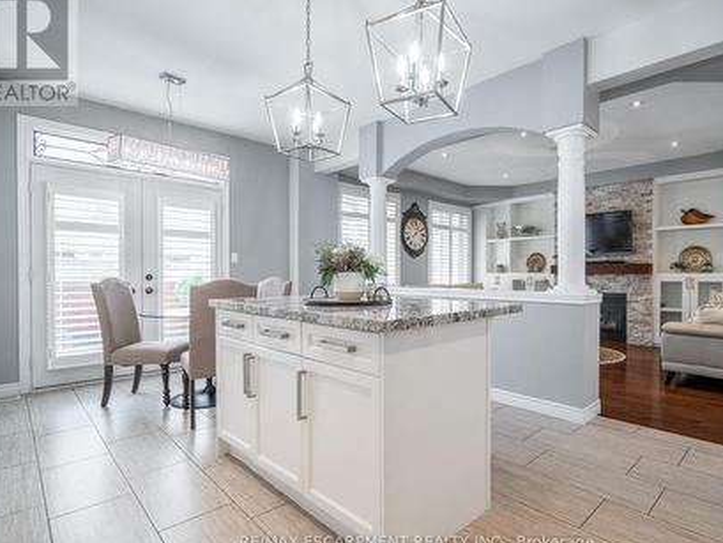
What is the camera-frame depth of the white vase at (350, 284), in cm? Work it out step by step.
Edges: (332, 286), (364, 286)
Actual span across the view ≈ 16.5 cm
Span in the image = 364 - 332 = 32 px
Focal length ≈ 400 px
Distance = focal length * actual span / span in the image = 400 * 16.5 / 32 = 206.2 cm
